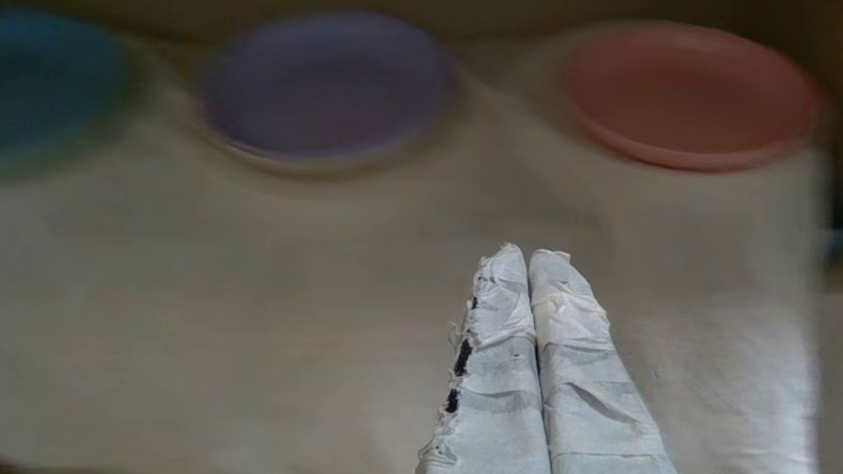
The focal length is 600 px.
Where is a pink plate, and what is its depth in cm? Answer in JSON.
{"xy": [690, 98], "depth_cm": 50.7}
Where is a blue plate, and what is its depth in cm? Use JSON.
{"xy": [9, 77], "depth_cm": 49.3}
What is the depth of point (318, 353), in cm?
40.5
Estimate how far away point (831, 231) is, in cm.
44.6
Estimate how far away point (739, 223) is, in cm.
42.6
